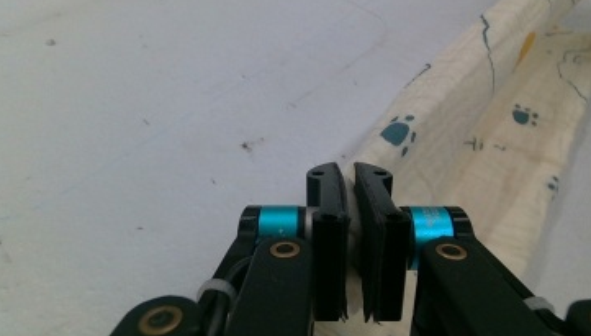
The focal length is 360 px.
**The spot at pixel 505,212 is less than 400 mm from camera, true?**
yes

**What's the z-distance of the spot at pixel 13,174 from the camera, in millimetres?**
174

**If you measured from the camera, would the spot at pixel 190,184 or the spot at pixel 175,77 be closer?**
spot at pixel 190,184

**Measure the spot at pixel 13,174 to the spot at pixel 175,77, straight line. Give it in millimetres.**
97

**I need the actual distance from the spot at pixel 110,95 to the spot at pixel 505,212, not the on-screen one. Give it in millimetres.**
224

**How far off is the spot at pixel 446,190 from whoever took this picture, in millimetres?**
176

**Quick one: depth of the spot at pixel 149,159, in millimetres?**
183

